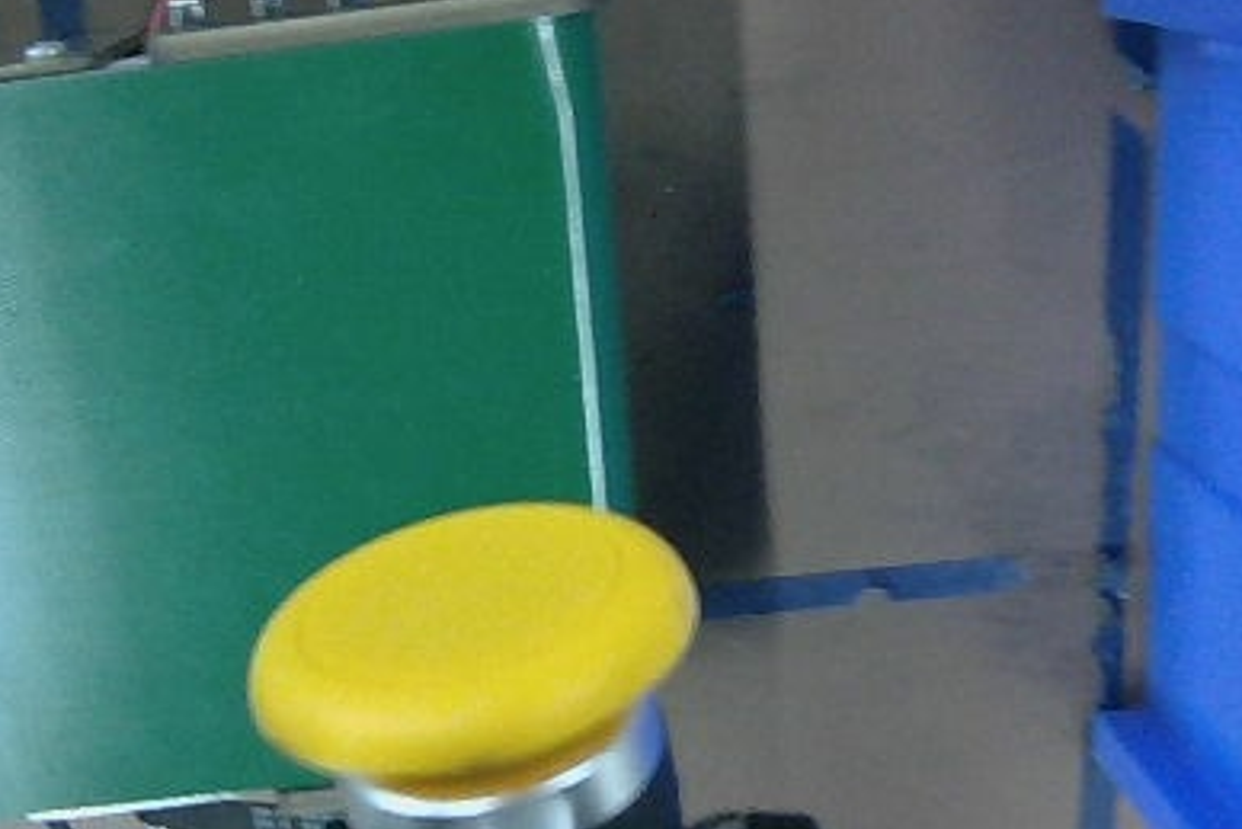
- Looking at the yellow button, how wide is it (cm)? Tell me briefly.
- The real-world width of the yellow button is close to 4.1 cm.
